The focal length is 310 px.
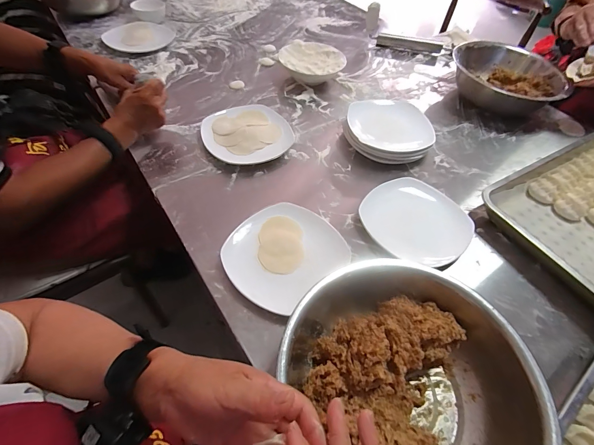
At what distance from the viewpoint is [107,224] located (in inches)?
23.40

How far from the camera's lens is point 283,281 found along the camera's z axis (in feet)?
1.525

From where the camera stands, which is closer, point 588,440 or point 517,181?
point 588,440

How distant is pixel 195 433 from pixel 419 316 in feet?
0.874

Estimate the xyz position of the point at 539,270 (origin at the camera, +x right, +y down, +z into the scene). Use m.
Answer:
(0.397, 0.079, 0.508)

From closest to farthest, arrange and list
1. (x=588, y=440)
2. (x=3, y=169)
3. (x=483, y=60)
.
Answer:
(x=588, y=440), (x=3, y=169), (x=483, y=60)

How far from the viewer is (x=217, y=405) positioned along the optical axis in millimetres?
234

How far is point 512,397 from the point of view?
35.5 centimetres

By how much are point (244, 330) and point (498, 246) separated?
1.479ft

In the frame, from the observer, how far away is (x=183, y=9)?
1.048 metres

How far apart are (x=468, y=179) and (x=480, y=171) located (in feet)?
0.130

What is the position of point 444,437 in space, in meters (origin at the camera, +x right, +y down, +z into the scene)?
(0.172, 0.251, 0.362)

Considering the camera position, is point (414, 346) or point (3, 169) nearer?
point (414, 346)

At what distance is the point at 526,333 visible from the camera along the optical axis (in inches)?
17.48

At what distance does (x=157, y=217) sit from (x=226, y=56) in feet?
1.721

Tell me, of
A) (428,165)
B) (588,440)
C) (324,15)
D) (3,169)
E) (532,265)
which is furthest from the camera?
(324,15)

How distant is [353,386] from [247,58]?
0.861m

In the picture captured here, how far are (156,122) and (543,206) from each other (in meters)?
0.754

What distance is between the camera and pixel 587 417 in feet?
1.206

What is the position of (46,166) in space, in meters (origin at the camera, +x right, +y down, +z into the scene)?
(-0.379, -0.085, 0.469)

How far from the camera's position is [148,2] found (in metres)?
0.935

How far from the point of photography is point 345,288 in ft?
1.343

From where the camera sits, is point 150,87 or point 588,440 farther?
point 150,87
